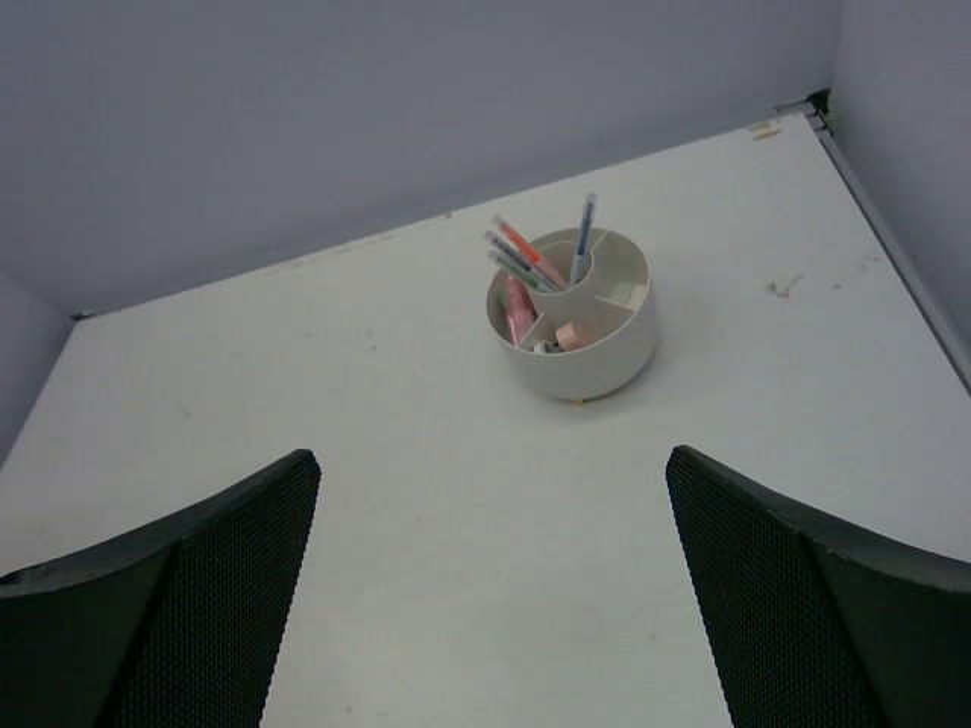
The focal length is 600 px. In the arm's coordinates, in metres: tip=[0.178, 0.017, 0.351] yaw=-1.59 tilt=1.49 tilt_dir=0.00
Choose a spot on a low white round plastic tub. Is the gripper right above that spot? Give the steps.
Low white round plastic tub: at (604, 361)
Going straight down, the gripper lands at: (662, 666)
Gap right in the image: about -0.004 m
Gap up in the image: about 0.220 m
Image right, in the arm's axes = (cos(yaw), sin(yaw)) = (cos(-1.59), sin(-1.59)) = (-0.019, -1.000)
Image up, in the arm's axes = (-sin(yaw), cos(yaw)) = (1.000, -0.019)
Move = gap right * image right + gap up * image up = -0.004 * (-0.019, -1.000) + 0.220 * (1.000, -0.019) = (0.220, 0.000) m
Goal = tip + move = (0.178, 0.017) + (0.220, 0.000) = (0.398, 0.017) m
Distance to move = sqrt(0.220^2 + 0.000^2) = 0.220 m
Lined up (within 0.02 m)? 0.220 >= 0.02, so no
